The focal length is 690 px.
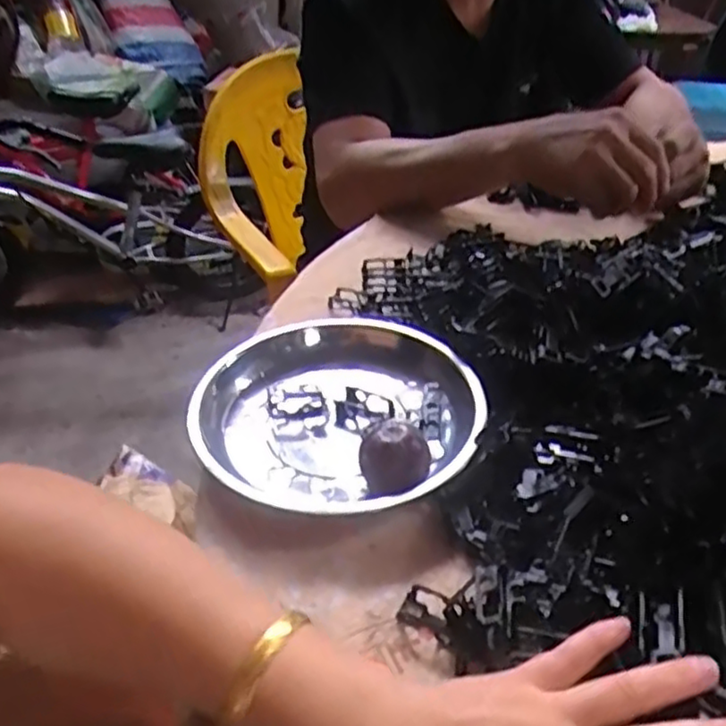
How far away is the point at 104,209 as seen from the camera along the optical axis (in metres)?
1.751

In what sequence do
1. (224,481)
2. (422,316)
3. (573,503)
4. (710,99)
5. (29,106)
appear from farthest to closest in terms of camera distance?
(710,99), (29,106), (422,316), (224,481), (573,503)

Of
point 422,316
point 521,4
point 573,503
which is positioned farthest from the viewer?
point 521,4

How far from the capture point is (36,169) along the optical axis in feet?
4.615

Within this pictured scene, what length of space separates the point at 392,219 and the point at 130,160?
3.980ft

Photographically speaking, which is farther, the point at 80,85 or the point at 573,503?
the point at 80,85

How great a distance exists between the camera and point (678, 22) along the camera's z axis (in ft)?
6.134

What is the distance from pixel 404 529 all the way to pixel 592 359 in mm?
166

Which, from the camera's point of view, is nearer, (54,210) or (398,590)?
(398,590)

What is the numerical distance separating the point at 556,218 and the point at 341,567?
0.504 m

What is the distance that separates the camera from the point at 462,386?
0.470m

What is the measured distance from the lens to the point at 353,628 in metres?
0.351

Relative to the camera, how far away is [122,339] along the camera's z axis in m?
1.921

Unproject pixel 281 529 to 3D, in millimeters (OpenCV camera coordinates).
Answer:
(-46, 94, 391)

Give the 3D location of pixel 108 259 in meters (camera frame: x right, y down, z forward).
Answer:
(-0.668, -0.271, 1.809)

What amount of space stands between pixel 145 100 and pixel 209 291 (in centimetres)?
65.4

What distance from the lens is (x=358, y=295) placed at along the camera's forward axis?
0.606m

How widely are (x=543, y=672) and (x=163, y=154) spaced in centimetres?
171.8

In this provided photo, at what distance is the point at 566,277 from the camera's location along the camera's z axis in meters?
0.486

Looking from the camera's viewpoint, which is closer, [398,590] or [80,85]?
[398,590]

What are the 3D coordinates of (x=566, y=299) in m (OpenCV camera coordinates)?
(0.139, -0.044, 0.472)

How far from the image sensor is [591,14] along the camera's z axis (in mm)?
978

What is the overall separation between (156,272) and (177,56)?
111.3 cm
